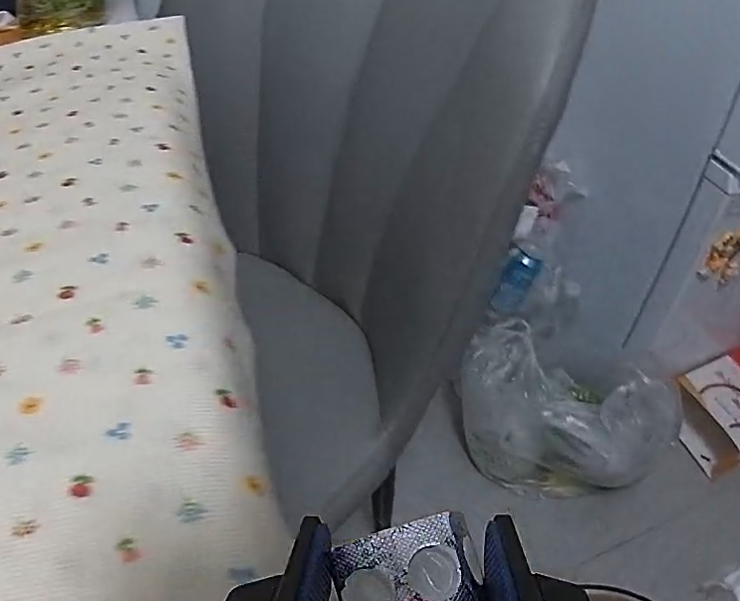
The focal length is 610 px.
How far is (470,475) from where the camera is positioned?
1.027 m

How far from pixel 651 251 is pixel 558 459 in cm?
38.4

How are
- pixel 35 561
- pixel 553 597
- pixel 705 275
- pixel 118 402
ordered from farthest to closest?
pixel 705 275 > pixel 118 402 > pixel 35 561 > pixel 553 597

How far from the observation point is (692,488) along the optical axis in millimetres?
1034

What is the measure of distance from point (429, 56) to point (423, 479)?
726mm

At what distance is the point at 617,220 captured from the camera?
39.68 inches

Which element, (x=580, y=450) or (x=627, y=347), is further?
(x=627, y=347)

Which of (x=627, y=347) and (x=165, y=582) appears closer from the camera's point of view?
(x=165, y=582)

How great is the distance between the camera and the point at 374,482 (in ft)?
1.738

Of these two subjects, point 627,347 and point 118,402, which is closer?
point 118,402

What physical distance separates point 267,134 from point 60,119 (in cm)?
34.1

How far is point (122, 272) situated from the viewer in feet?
0.738

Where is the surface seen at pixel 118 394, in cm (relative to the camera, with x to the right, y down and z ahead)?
(-8.0, 2.8, 18.1)

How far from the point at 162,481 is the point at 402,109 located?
44.8cm

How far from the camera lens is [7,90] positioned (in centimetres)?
36.2

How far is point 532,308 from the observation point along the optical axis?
1.039 meters

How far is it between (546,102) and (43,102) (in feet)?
1.090

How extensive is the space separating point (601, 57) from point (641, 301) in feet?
1.423

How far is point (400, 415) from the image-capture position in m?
0.542

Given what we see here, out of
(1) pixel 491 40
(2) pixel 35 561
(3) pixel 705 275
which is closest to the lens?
(2) pixel 35 561

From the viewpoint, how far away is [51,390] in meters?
0.178

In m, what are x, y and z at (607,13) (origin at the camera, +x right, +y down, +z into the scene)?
(0.387, -0.498, 0.901)

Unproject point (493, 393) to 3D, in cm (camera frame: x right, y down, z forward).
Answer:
(19.5, 14.6, 94.9)
